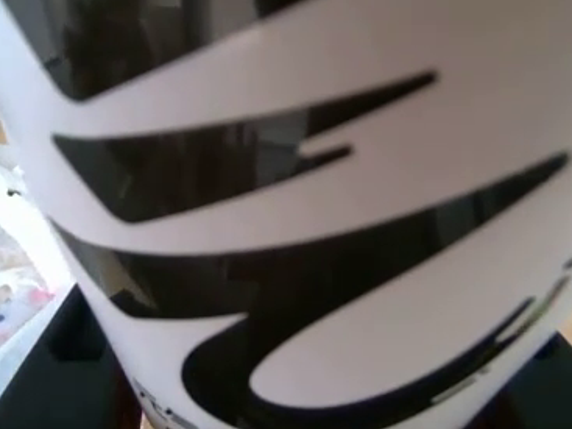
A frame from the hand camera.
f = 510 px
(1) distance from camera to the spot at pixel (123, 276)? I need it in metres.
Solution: Roughly 0.053 m.
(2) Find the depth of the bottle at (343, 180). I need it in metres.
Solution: Roughly 0.042 m.
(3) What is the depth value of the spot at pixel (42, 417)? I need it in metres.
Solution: Roughly 0.069 m.
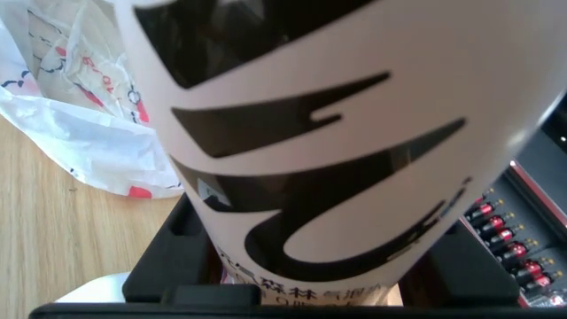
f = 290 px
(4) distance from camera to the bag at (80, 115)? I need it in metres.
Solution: Roughly 0.196 m.
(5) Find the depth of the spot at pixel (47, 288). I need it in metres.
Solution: Roughly 0.148 m.
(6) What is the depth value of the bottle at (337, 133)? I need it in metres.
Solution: Roughly 0.043 m.
